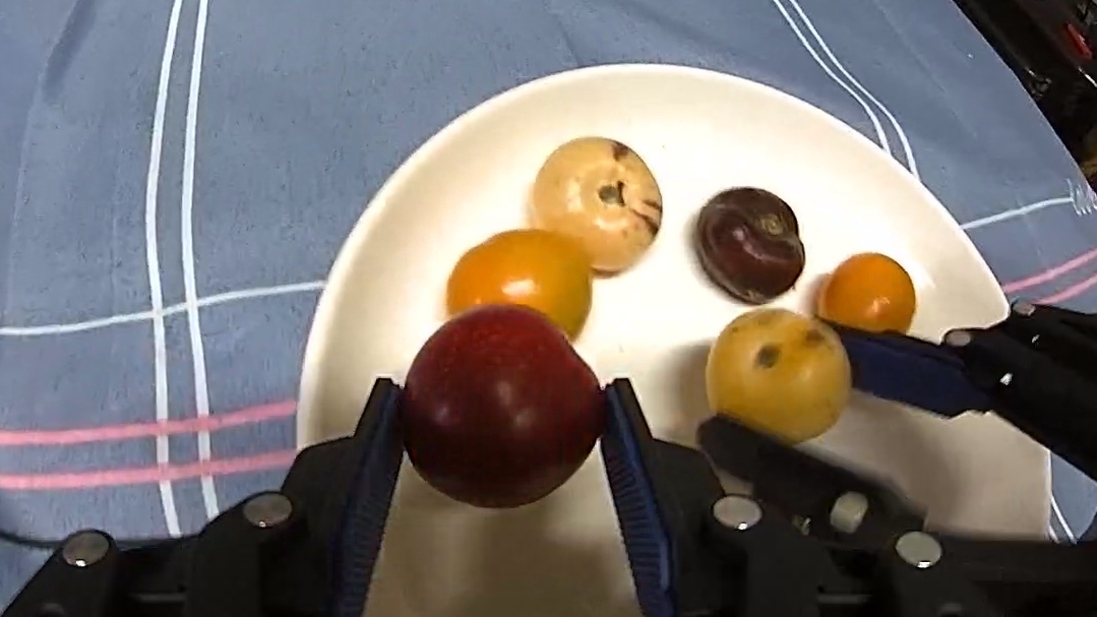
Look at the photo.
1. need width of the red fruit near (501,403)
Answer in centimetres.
About 3.5 cm.
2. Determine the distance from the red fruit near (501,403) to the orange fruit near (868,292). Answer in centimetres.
About 14.2 cm.
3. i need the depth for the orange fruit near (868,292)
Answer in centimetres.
17.7 cm.
